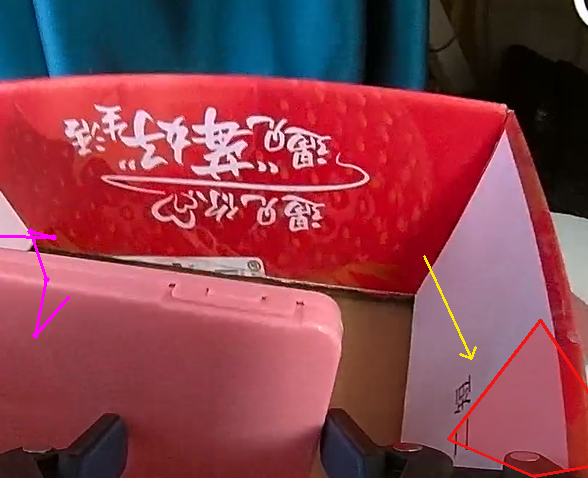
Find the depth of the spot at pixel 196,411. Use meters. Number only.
0.128

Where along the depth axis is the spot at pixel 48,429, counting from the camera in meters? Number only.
0.137

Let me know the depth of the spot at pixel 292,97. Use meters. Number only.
0.227

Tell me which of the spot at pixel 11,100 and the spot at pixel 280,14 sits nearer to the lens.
spot at pixel 11,100

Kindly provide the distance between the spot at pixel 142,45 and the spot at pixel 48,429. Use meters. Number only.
0.316

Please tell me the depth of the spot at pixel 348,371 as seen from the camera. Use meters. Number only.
0.254

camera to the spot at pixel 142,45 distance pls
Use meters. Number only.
0.378

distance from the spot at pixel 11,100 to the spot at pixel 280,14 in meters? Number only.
0.196

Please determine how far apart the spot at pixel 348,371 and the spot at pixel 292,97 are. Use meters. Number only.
0.129

